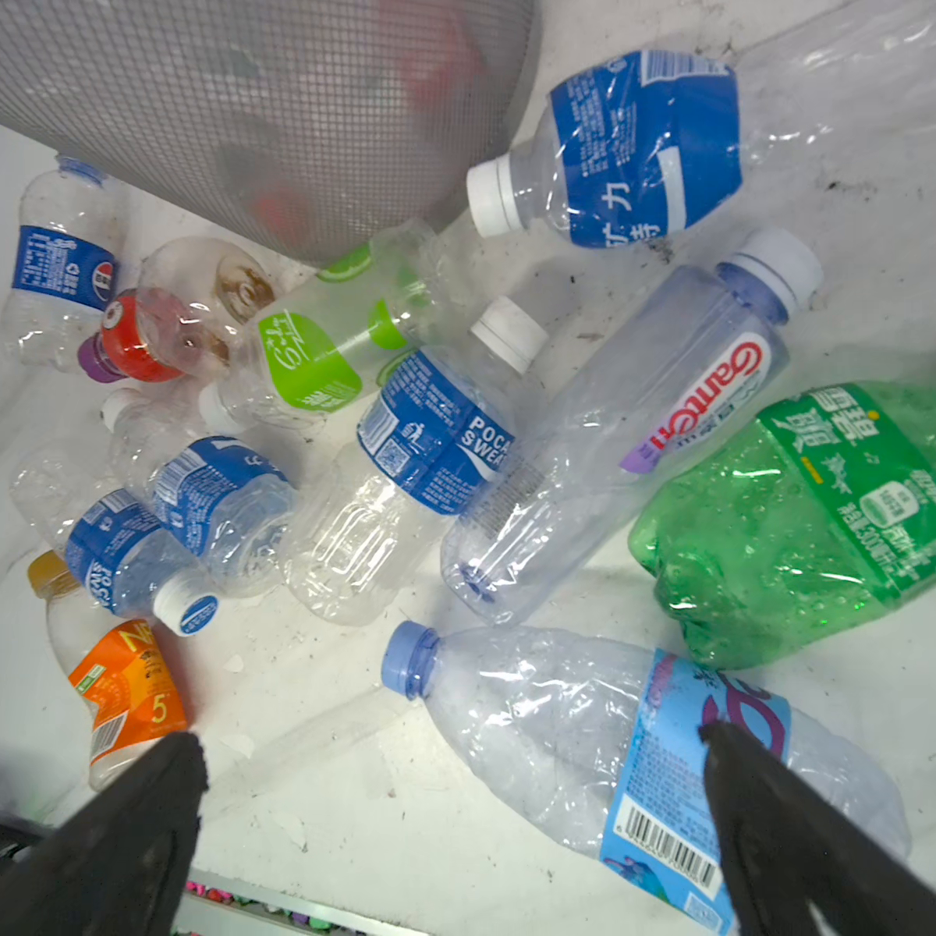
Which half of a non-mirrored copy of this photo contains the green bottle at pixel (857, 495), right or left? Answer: right
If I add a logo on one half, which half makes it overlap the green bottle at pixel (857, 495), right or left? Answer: right
